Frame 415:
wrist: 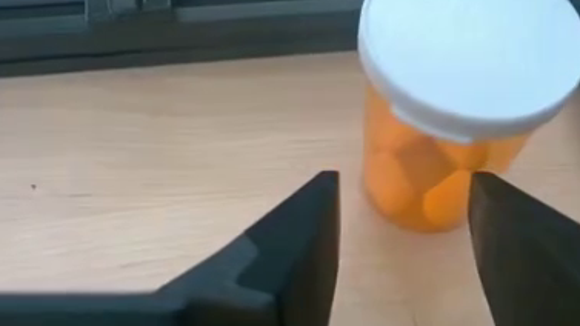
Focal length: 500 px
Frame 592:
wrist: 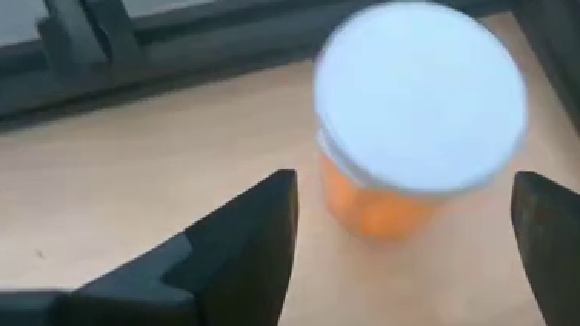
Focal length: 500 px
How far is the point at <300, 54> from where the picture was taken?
Approx. 17.6 centimeters.
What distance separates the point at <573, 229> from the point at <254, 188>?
Approx. 5.6 centimeters.
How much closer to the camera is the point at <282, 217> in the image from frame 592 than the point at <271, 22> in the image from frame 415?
7.0 centimeters.
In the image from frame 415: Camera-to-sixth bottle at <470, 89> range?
Approx. 9.0 centimeters.
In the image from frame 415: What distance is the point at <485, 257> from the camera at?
Approx. 9.3 centimeters.
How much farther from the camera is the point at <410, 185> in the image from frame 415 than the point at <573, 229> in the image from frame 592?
4.1 centimeters.
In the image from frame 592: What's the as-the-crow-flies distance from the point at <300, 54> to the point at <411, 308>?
Approx. 9.2 centimeters.
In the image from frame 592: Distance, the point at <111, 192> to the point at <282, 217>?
Approx. 9.4 centimeters.
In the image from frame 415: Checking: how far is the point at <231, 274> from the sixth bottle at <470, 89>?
Approx. 5.5 centimeters.
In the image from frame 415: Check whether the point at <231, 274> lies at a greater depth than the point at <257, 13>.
No.
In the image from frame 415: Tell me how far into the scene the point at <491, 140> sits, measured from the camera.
Approx. 9.1 centimeters.
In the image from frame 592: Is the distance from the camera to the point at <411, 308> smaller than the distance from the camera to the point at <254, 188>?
No.
